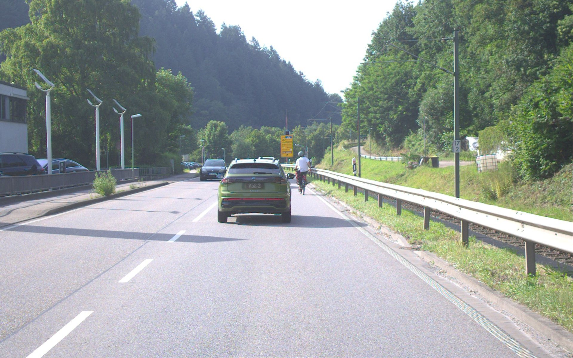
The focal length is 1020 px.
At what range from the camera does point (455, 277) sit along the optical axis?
13110 millimetres

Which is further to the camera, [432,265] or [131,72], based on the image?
[131,72]

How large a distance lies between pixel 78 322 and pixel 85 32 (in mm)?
69760

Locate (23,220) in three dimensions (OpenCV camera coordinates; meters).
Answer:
(-5.93, 1.03, 23.22)

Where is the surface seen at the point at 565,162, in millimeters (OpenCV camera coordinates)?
(12095, -568, 44036)

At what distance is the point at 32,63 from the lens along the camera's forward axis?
2923 inches

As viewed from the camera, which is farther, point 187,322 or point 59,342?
point 187,322

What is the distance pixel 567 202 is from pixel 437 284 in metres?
28.4

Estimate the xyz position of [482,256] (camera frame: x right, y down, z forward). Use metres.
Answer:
(2.70, 1.10, 13.94)

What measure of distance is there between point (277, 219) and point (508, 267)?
1269 cm

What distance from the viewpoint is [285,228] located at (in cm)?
2173

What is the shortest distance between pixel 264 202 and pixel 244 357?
14.8 meters

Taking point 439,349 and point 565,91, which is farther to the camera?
point 565,91

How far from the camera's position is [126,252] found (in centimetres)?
1622

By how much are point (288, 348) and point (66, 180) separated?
31111 millimetres

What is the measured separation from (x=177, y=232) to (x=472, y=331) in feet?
39.9

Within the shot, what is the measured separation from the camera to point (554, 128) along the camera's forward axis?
146 feet

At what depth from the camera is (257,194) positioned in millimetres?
22685

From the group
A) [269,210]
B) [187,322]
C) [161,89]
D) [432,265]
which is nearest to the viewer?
[187,322]

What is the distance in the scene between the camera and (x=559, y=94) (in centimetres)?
4307

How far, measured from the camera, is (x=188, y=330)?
8989mm

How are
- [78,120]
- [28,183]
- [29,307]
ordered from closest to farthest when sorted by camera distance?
[29,307] → [28,183] → [78,120]

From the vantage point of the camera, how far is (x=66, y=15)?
74.0m
